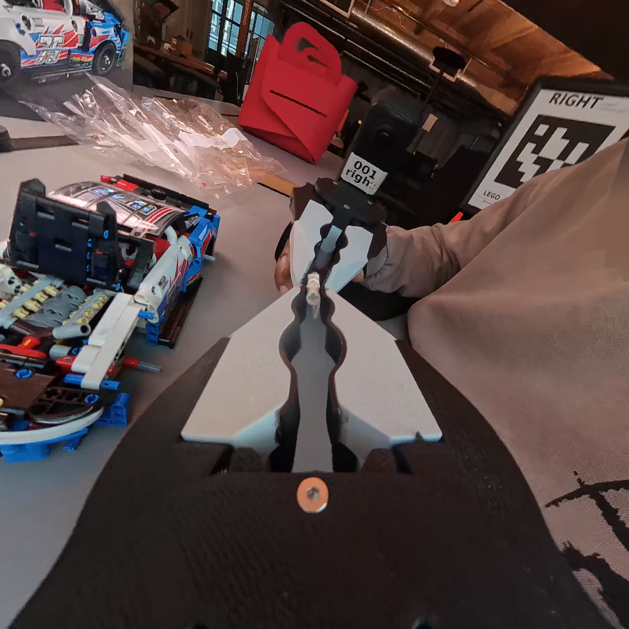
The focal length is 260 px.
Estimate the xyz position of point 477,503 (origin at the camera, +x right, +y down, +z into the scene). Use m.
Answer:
(0.033, 0.038, 0.053)

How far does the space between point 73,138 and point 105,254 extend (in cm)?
40.3

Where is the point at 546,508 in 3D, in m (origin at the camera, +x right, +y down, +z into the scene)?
(0.144, 0.120, 0.164)

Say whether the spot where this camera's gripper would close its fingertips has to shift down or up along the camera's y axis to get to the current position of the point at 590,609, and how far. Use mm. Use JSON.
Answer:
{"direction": "down", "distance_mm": 60}

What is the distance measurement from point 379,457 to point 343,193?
0.25 meters

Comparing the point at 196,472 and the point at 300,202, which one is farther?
the point at 300,202

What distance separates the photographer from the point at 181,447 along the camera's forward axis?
0.06 meters

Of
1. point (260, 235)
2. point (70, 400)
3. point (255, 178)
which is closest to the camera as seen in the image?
point (70, 400)

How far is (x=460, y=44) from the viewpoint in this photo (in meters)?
4.53

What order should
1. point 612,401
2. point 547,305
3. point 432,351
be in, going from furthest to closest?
point 432,351 → point 547,305 → point 612,401

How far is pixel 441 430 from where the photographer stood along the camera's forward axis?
0.07 m

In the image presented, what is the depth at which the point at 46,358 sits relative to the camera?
0.450ft

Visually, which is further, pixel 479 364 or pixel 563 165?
pixel 563 165

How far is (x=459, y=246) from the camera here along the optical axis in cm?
37.2

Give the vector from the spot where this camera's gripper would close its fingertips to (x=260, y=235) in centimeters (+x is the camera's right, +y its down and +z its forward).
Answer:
(-8.6, -11.3, 27.2)

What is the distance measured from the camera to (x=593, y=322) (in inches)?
7.31

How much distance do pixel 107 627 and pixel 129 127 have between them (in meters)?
0.64

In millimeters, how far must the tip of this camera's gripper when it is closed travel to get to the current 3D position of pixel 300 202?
106

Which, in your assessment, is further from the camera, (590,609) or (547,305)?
(547,305)

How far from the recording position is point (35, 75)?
387 millimetres

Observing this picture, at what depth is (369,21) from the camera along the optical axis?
15.692 ft

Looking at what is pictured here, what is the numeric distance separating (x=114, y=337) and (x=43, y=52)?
0.53 m

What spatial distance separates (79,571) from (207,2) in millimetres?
6977

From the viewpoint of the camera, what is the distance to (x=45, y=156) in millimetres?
351

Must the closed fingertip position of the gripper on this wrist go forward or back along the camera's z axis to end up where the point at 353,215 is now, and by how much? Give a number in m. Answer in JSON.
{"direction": "forward", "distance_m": 0.089}

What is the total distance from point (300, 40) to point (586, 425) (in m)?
1.09

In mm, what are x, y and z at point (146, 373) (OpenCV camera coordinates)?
(-118, 41, 186)
